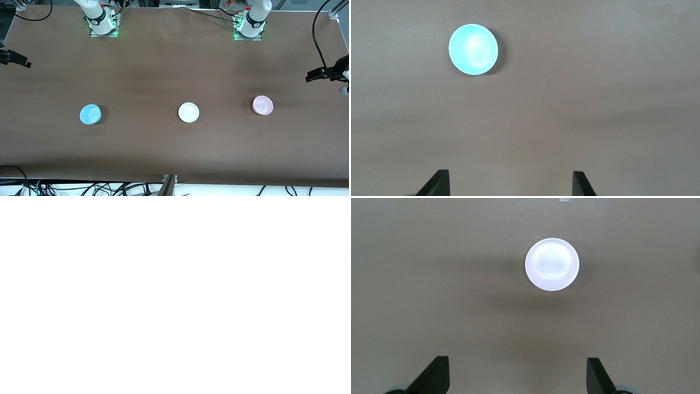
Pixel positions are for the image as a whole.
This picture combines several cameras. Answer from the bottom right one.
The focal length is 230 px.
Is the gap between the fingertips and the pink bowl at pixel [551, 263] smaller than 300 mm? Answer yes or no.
no
